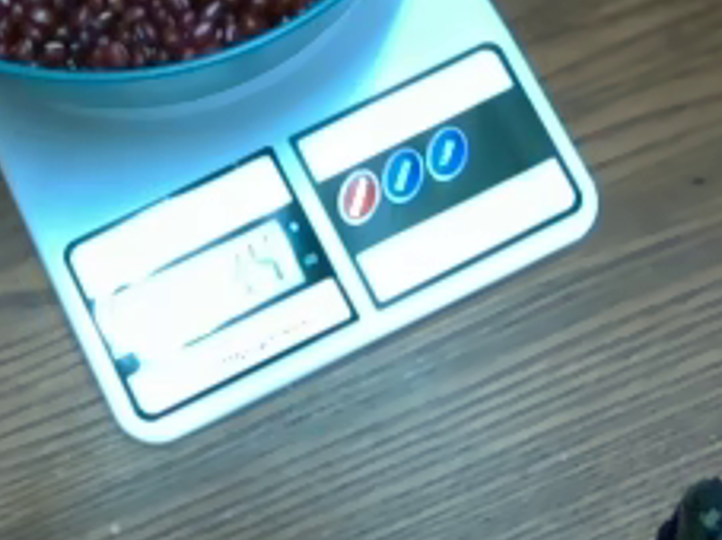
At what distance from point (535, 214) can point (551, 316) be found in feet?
0.10

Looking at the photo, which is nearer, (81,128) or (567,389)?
(81,128)

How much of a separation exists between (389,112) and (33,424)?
13.9 cm

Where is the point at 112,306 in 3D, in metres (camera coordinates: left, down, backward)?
(0.071, 0.010, -0.288)

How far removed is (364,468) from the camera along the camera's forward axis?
30.4 cm

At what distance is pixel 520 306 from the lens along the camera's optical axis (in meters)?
0.32

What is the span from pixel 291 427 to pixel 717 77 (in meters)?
0.17

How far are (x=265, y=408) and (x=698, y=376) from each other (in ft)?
0.41

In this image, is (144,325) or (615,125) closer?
(144,325)

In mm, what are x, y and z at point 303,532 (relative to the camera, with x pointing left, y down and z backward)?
(17, 74, -299)

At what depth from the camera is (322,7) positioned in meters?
0.22

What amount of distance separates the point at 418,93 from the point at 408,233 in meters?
0.04

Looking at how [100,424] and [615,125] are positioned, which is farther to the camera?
[615,125]

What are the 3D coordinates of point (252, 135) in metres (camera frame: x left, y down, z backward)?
(0.032, -0.039, -0.299)

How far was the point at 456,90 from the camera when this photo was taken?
0.31 metres

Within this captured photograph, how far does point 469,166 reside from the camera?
1.007ft

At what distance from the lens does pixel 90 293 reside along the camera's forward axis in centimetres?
28.7

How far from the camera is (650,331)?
320mm

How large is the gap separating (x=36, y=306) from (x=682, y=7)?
0.22m

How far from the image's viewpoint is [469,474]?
30.6cm

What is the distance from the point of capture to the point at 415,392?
1.016 feet
